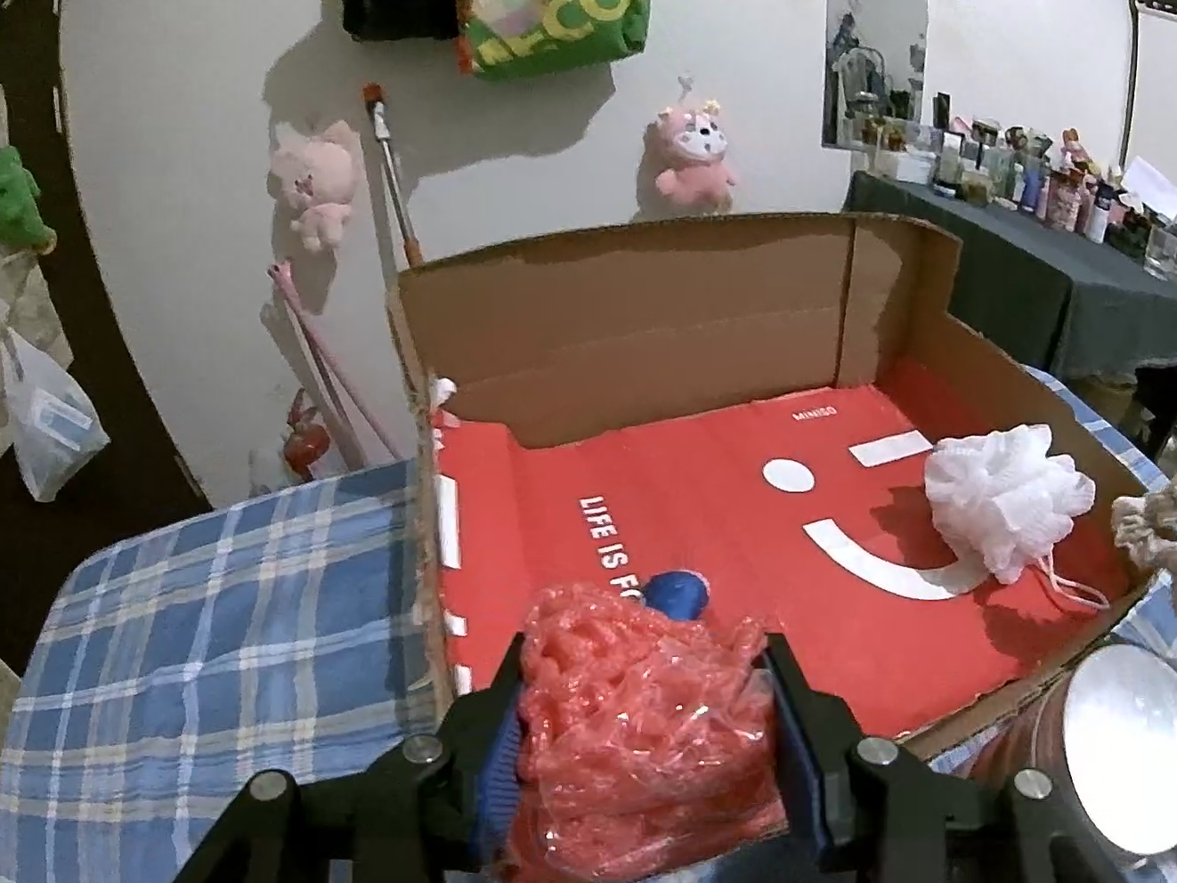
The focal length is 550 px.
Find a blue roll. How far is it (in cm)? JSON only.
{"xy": [674, 592], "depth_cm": 24.7}
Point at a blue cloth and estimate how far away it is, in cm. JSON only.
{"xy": [214, 648], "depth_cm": 23.9}
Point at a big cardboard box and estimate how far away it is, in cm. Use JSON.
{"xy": [560, 339], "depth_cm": 30.5}
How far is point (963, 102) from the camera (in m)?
0.944
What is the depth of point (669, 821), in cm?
9.3
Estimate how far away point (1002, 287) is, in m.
0.765
